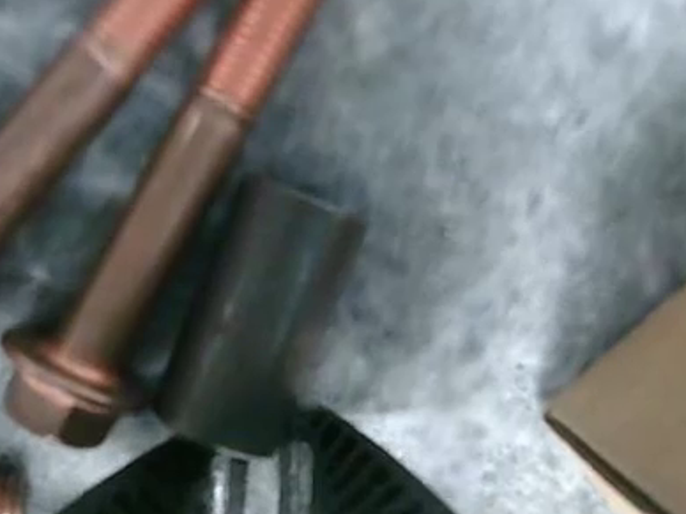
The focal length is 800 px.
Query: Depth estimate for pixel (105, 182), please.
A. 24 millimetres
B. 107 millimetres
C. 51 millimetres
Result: B.
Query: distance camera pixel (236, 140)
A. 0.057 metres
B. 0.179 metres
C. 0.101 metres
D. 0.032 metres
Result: C.
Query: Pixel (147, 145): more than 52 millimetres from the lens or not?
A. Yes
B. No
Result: A.
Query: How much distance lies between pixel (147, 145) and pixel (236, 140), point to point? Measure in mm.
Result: 14 millimetres
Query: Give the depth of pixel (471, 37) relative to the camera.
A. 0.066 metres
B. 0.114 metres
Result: B.
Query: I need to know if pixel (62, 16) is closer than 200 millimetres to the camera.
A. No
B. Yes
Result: B.
